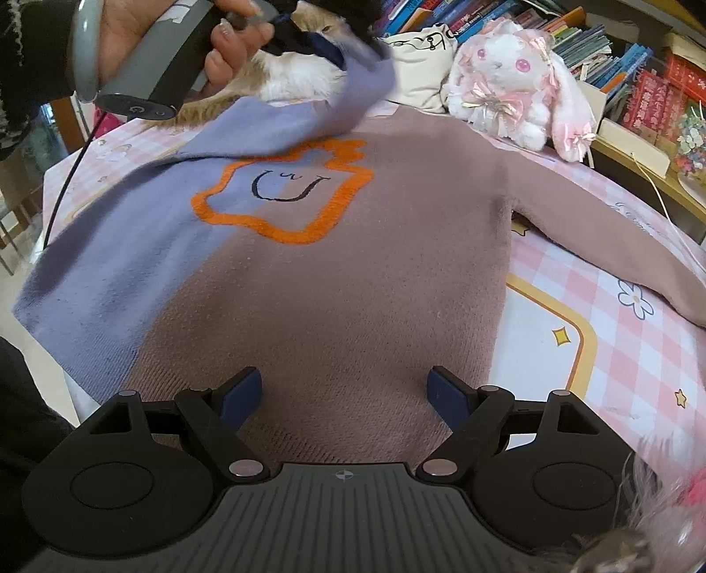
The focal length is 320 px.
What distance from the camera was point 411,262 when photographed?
0.667ft

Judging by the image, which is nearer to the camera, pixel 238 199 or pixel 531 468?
pixel 531 468

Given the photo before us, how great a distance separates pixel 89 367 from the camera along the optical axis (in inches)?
6.16

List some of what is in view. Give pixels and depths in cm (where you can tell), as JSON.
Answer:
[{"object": "pink-and-white plush rabbit", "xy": [512, 74], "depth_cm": 29.4}, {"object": "mauve sleeve", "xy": [618, 246], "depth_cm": 21.7}, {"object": "black cable", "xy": [66, 185]}, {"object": "sweater", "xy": [335, 273], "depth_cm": 19.9}, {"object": "pink checked cloth", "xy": [618, 352], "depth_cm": 16.0}]

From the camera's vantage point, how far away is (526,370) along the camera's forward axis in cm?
15.9

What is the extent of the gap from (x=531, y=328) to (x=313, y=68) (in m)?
0.509

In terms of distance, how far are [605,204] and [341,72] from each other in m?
0.470

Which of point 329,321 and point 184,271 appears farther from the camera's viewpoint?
point 184,271

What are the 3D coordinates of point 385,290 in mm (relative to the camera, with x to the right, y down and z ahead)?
(25, -2, 190)

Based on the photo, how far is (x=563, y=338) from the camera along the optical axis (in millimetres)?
171

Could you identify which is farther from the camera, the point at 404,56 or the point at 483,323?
the point at 404,56

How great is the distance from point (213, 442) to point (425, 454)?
0.319 feet

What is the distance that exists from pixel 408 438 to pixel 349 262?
11.3 cm

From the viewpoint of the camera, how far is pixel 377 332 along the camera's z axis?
171 millimetres

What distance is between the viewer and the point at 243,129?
35.8 centimetres

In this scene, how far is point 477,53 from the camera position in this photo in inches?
12.53

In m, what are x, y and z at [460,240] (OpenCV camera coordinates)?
(0.082, -0.036, 0.215)

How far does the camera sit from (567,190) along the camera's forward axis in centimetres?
26.7
